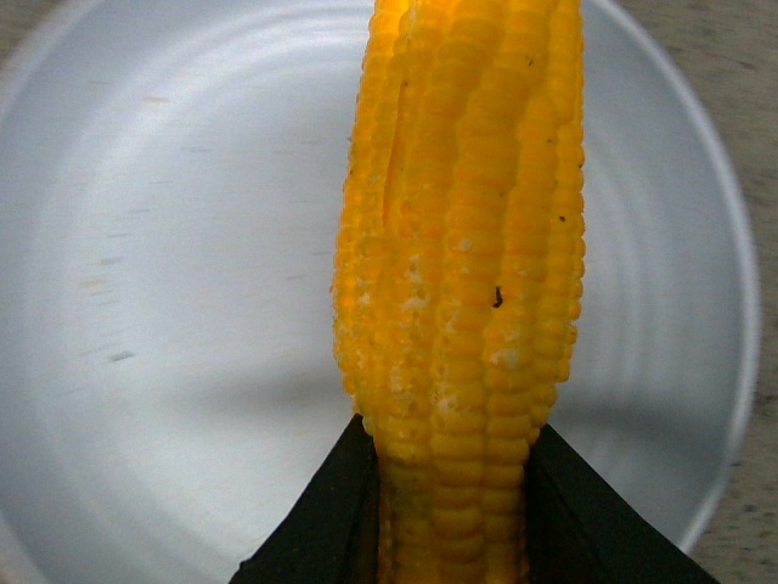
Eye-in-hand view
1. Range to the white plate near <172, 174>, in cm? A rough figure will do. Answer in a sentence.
The camera is 15 centimeters from the white plate near <172, 174>.
